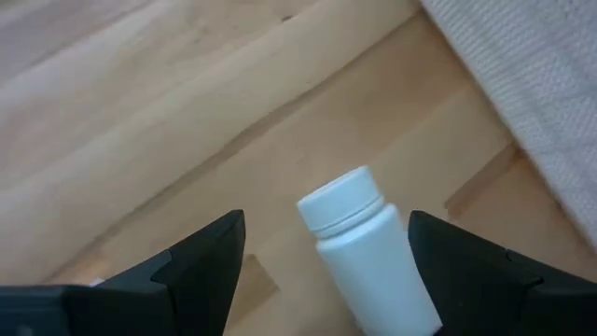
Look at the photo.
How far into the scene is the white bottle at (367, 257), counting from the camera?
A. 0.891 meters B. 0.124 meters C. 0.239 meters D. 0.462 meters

B.

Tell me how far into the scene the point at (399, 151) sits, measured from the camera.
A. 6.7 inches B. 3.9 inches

A.

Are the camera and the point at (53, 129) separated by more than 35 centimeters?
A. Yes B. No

B.

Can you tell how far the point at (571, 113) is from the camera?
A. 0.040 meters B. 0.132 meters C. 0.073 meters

B.

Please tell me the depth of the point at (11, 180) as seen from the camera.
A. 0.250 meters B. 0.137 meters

B.

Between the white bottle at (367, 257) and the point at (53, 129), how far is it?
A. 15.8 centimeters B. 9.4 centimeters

A.

